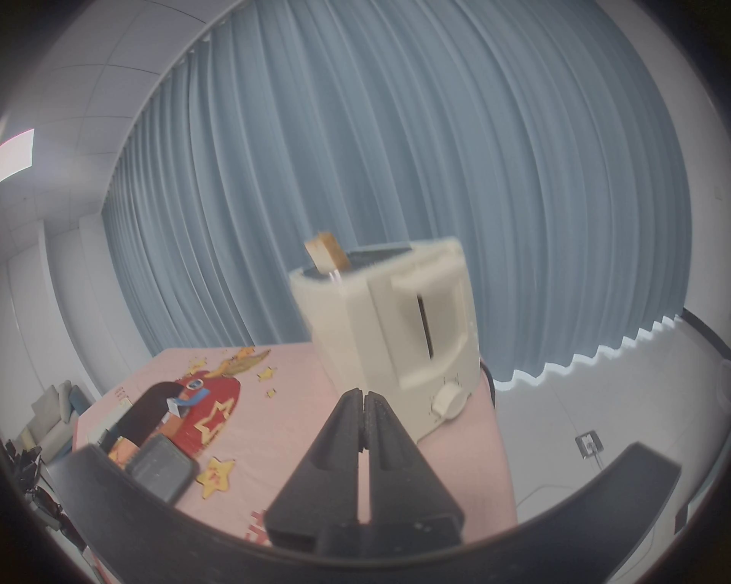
So how far away from us is the spot at (539,382) in this picture?
80.8 centimeters

So how far away from us is the spot at (403,379) in this picture?
13.0 centimeters

So how far away from us is the spot at (292,173) in this picture?
73.8 centimeters

So how far away from us is the spot at (517,357) in this picture?
86.1 centimeters

So how far away from us is the spot at (387,192) in this picture?
71.2 centimeters

